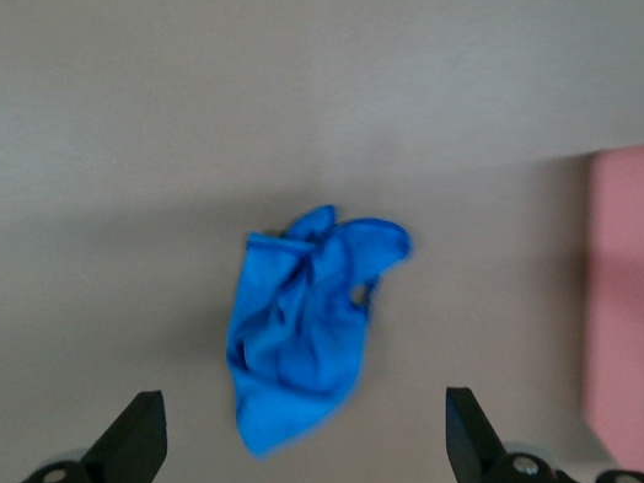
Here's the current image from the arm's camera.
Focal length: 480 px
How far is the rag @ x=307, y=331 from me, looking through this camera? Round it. The rag @ x=307, y=331 sits about 13 inches away.
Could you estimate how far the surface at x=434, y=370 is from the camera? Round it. About 14 inches.
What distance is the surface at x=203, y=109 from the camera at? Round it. 13 inches.
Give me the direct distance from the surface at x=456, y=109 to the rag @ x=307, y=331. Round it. 7 inches or so.
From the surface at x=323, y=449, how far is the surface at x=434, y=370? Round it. I'd say 4 inches.
